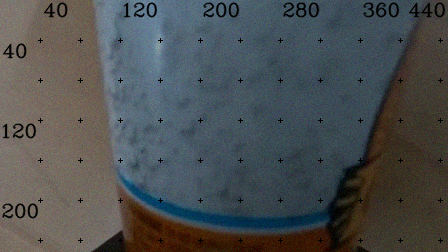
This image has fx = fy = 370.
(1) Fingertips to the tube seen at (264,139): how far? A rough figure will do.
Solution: 6 centimeters
